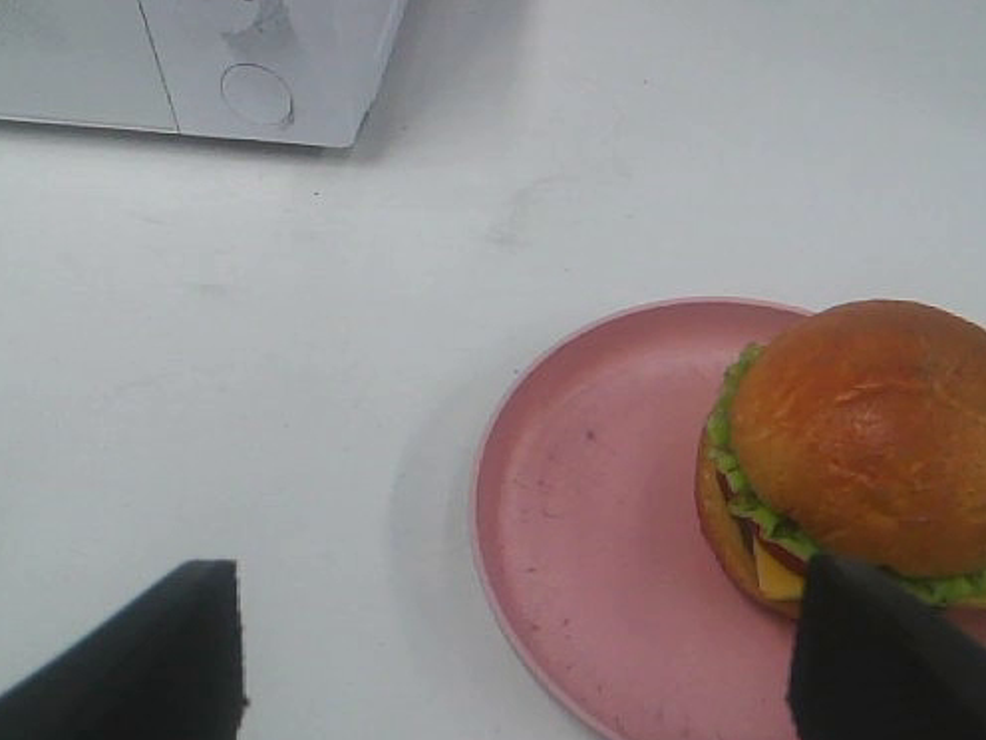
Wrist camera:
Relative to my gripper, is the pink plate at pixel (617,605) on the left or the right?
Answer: right
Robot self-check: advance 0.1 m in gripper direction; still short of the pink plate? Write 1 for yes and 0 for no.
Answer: 1
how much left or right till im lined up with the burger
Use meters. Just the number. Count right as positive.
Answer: 0.112
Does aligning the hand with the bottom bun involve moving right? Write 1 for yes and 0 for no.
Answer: 1
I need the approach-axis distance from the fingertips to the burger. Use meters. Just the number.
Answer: 0.163
